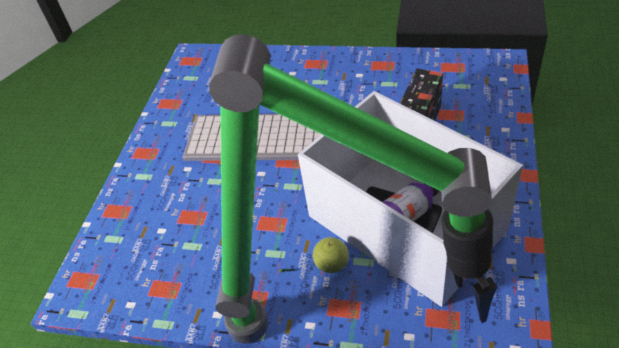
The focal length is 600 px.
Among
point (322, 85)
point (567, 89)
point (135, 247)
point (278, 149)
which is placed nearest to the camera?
point (135, 247)

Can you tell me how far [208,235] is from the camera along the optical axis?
3.698 ft

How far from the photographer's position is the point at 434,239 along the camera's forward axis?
33.92 inches

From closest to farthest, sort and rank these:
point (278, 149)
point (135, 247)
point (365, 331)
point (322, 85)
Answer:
point (365, 331) → point (135, 247) → point (278, 149) → point (322, 85)

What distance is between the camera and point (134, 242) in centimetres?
113.5

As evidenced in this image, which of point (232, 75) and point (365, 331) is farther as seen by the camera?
point (365, 331)

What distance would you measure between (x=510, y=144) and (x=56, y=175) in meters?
2.076

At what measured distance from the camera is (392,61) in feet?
4.632

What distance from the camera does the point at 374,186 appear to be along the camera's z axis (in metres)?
1.157

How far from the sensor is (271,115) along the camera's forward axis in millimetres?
1306

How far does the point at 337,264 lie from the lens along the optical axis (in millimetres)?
1005

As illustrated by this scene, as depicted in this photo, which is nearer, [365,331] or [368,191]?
[365,331]

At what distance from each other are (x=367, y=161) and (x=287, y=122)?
0.682ft

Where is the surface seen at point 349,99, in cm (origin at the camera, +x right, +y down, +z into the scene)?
(9.0, -16.6, 133.7)

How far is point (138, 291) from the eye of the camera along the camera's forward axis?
1061 mm

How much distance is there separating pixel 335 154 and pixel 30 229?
1809 mm

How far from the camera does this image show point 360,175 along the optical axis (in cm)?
118.0

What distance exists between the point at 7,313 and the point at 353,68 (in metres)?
1.609

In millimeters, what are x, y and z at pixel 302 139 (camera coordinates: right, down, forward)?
(-14, -73, 1249)

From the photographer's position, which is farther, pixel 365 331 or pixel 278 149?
pixel 278 149

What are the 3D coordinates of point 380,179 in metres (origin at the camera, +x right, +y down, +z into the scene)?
(0.138, 0.010, 1.167)

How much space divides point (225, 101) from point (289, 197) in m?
0.599

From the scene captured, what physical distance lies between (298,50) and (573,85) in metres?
1.654
